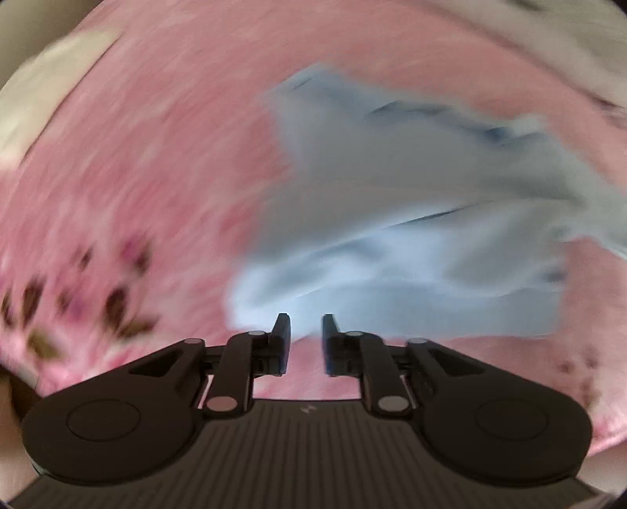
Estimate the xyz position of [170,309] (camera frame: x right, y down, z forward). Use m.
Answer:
(-0.126, 0.052, 0.244)

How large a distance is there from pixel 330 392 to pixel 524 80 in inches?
26.17

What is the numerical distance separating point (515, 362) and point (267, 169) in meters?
0.345

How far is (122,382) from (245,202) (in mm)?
237

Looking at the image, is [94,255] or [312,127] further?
[312,127]

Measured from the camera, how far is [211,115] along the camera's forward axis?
31.9 centimetres

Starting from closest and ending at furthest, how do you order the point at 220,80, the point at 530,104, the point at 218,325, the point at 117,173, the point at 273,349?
the point at 273,349
the point at 218,325
the point at 117,173
the point at 220,80
the point at 530,104

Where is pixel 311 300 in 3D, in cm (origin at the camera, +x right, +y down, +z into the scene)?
(0.2, 4.3, 25.4)

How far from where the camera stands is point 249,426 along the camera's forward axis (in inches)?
2.14

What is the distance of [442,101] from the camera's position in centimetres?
35.1

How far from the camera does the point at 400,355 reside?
9.0cm

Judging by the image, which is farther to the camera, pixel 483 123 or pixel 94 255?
pixel 483 123

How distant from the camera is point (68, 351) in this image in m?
0.215

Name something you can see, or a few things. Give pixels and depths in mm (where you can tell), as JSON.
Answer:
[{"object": "pink bedspread", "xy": [149, 165], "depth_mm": 290}, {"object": "light blue garment", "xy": [392, 219]}]

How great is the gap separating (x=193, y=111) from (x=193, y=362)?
33.7cm

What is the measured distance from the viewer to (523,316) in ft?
0.833

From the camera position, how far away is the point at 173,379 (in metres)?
0.068

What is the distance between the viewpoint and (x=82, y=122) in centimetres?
30.4
